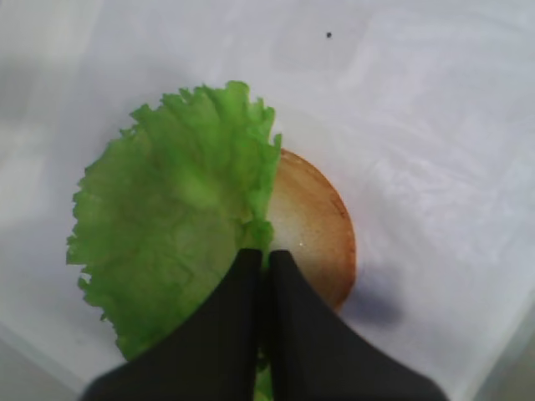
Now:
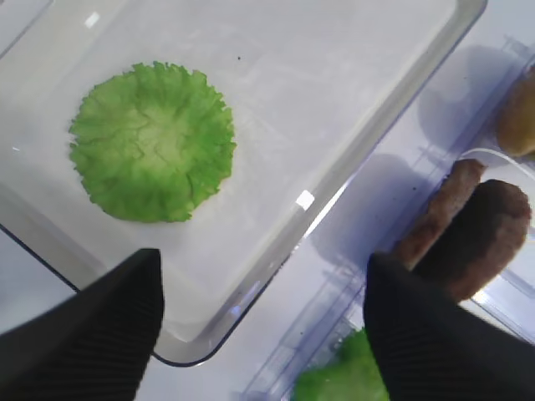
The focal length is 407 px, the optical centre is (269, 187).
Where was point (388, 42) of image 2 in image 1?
out of view
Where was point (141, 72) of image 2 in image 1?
[151, 121]
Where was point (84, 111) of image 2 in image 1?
[83, 217]
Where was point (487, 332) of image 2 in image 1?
on the gripper
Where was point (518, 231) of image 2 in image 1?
out of view
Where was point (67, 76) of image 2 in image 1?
[53, 148]
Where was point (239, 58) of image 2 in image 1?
[329, 34]
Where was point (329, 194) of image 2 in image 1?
out of view
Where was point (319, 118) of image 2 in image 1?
[534, 116]
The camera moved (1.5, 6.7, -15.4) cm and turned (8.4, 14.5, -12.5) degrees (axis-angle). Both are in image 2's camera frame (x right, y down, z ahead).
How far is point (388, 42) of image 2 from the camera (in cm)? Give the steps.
In image 1: out of view, so can't triangulate
Depth by eye: about 32.1 cm
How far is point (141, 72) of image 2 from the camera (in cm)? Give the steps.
In image 1: (151, 121)
Lens distortion: small
Without the rotation = (151, 121) rotated by (-8.4, -14.5, 12.5) degrees = (45, 139)
Parallax in x = 45 - 141 = -96 px
Pixels from centre = 45 - 269 = -224 px
Depth = (focal length * move right - pixels from centre * move ahead) / parallax = (407 * 1.5 - (-224) * (-15.4)) / (-96) = (610.5 - 3449.6) / (-96) = -2839.1 / (-96) = 29.6 cm
